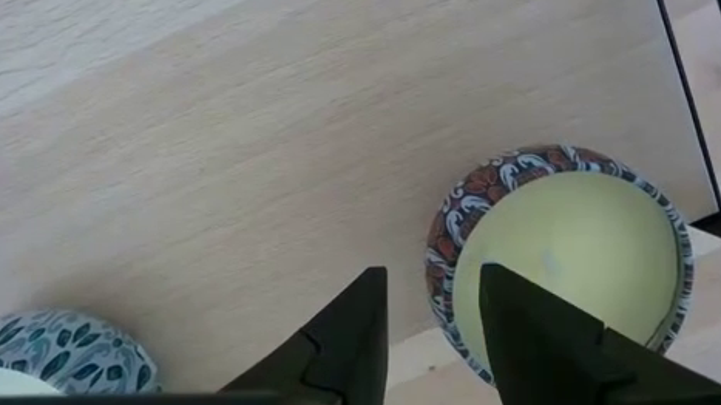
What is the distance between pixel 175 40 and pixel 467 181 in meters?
0.084

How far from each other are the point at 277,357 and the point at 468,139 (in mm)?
87

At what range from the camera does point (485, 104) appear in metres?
0.132

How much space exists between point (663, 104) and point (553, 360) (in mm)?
95

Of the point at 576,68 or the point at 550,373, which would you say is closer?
the point at 550,373

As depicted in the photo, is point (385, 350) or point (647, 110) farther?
point (647, 110)

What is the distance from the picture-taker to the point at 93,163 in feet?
0.460

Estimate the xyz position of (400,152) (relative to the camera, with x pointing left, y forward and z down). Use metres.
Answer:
(-0.011, 0.136, -0.014)

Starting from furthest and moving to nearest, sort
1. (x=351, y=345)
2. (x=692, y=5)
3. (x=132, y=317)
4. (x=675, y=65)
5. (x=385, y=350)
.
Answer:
(x=692, y=5)
(x=132, y=317)
(x=675, y=65)
(x=385, y=350)
(x=351, y=345)

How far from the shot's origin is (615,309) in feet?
0.389

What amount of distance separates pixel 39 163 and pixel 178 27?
0.055m

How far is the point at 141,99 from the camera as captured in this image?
135mm

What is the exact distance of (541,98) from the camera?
0.429 feet

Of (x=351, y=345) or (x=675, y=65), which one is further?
(x=675, y=65)

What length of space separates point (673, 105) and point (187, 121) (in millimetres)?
131

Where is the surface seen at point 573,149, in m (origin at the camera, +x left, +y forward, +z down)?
(-0.050, 0.115, -0.012)

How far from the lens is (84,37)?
132 mm

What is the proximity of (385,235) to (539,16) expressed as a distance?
0.071 m

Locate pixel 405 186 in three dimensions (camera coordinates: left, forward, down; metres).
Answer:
(-0.013, 0.138, -0.004)

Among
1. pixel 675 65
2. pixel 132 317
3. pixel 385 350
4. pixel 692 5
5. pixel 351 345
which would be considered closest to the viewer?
pixel 351 345

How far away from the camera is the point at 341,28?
12.9cm

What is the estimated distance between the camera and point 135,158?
5.48 inches

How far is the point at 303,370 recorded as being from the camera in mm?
64
